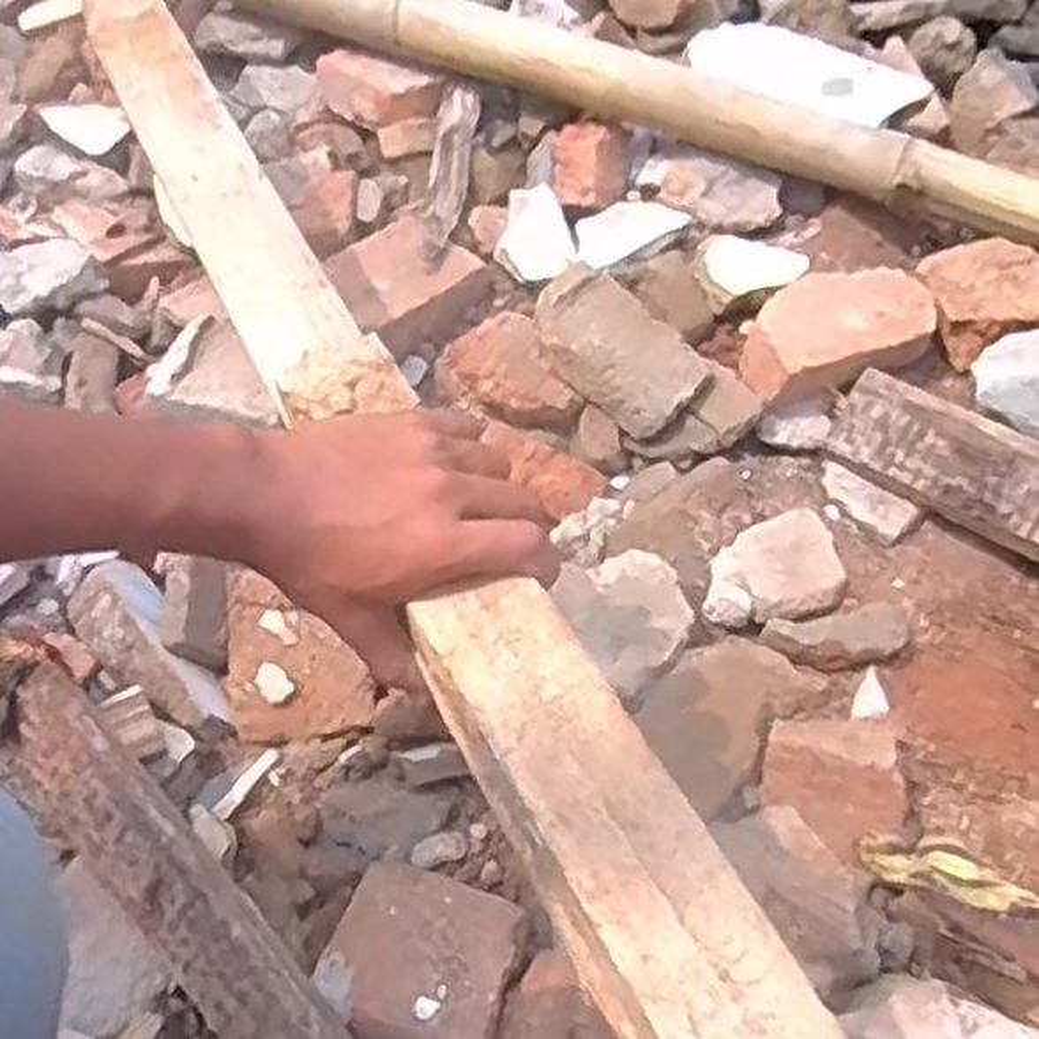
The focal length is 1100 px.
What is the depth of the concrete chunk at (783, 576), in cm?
69.8
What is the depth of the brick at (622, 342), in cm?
75.9
